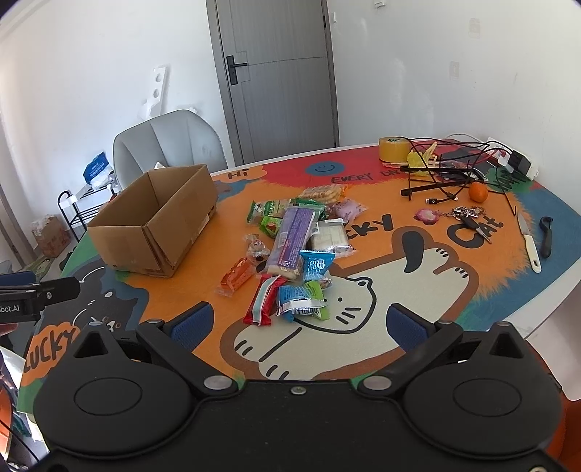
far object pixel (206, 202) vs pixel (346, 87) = pixel (346, 87)
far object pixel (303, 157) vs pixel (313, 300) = pixel (303, 157)
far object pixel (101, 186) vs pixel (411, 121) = pixel (101, 186)
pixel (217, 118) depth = 185.4 cm
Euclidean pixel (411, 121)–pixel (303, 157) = 71.8 cm
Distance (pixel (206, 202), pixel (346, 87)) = 165.0 cm
